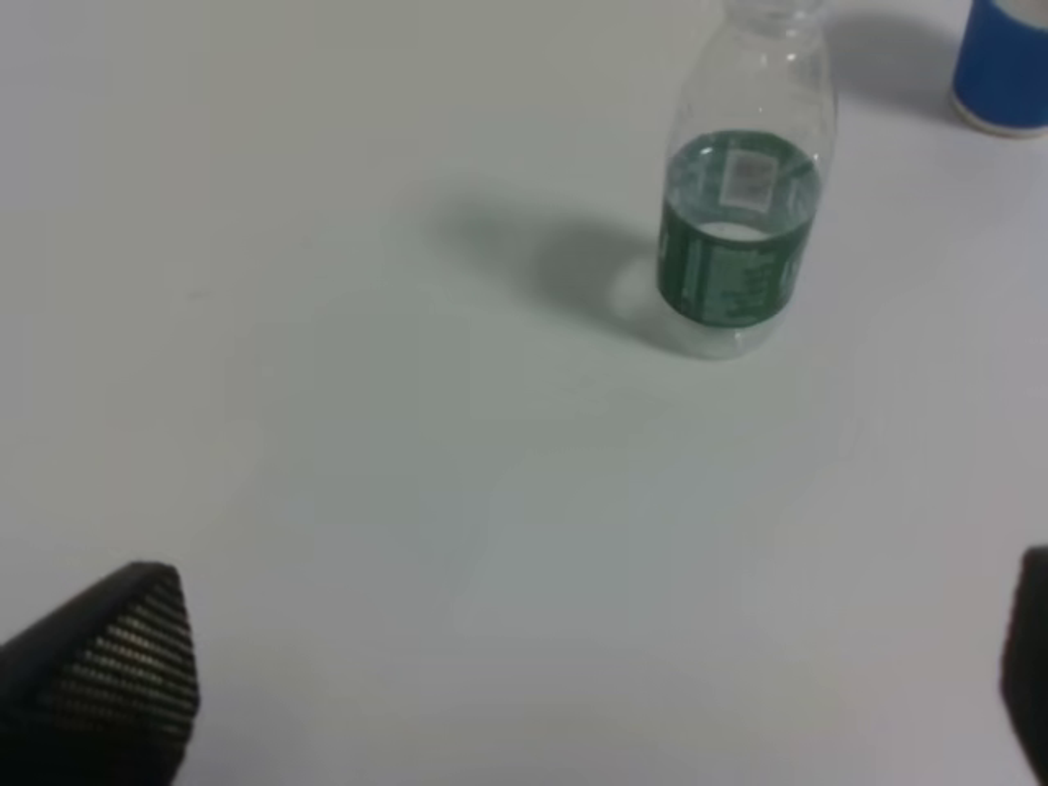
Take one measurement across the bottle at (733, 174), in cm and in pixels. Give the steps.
True size ≈ 5.5 cm
Opposite edges: (668, 165), (820, 187)
Size in the image = √((820 − 668)² + (187 − 165)²) = 154 px
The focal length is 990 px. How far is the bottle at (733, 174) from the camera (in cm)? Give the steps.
Depth = focal length × true size ÷ size in the image = 990 × 5.5 ÷ 154 = 35.4 cm
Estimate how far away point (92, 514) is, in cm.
37.5
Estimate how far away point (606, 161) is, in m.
0.490
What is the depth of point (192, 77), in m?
0.536
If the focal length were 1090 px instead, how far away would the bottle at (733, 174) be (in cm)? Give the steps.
Depth = focal length × true size ÷ size in the image = 1090 × 5.5 ÷ 154 = 38.9 cm
